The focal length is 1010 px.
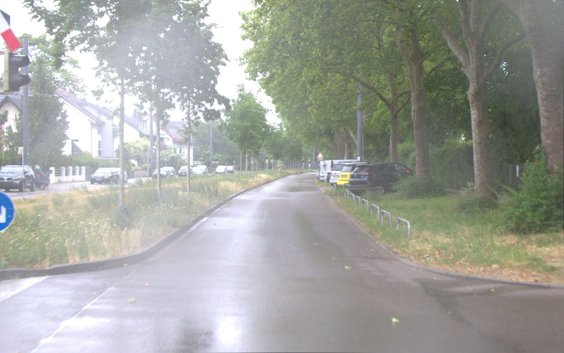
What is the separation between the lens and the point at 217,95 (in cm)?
3561

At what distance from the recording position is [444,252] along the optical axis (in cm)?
1795

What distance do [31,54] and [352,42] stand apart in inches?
1016

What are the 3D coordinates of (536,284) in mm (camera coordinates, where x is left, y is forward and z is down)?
(-3563, 14001, 1542)

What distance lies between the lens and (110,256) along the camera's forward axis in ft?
50.0

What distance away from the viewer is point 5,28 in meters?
14.1

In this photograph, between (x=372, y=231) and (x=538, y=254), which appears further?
(x=372, y=231)

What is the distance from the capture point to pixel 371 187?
42.2 metres

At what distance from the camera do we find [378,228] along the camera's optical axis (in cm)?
2473

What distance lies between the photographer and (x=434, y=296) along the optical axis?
12638mm

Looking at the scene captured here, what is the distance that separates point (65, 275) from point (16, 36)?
339 cm

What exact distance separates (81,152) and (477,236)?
9.60m

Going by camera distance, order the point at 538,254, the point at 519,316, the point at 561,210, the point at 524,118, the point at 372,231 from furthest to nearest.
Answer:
the point at 524,118 → the point at 372,231 → the point at 561,210 → the point at 538,254 → the point at 519,316

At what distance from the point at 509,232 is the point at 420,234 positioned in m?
1.81

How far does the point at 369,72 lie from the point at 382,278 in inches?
1388

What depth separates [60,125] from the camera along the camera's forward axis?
14351 millimetres

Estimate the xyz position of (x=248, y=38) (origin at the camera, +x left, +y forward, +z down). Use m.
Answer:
(1.60, 51.76, -6.85)

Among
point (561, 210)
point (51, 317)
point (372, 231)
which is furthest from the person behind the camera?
point (372, 231)

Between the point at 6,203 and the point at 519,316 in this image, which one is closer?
the point at 519,316

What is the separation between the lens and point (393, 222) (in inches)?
1018

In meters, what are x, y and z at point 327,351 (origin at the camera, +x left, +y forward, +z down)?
(-0.39, 8.37, 1.48)

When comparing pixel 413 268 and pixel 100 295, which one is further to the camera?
pixel 413 268

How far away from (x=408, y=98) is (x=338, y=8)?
875 inches
